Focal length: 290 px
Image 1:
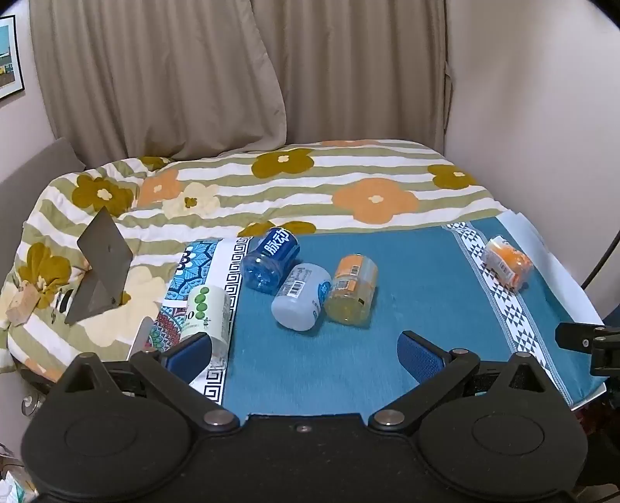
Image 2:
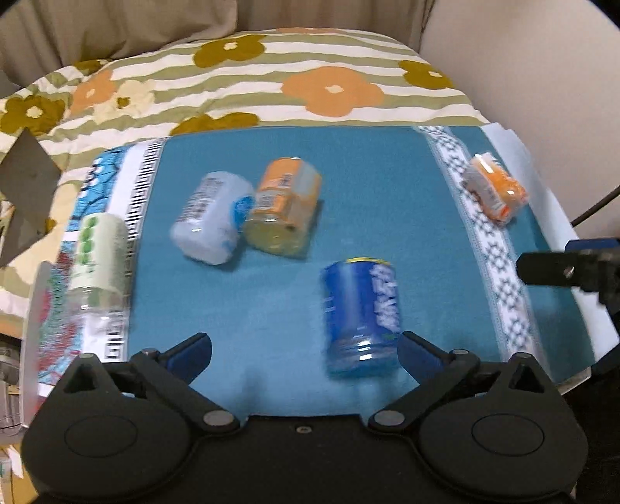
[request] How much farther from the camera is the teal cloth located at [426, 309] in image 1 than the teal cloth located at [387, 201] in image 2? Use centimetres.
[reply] 6.4 centimeters
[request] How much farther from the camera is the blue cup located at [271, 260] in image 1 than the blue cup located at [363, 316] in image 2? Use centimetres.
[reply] 20.6 centimeters
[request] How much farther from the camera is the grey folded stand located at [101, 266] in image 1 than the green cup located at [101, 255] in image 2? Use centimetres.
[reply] 41.1 centimeters
